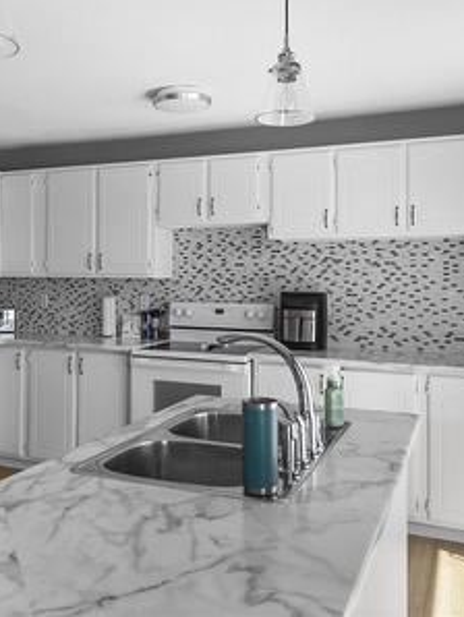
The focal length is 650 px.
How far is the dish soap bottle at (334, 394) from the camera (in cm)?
206.4
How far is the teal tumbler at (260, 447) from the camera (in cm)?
140.5
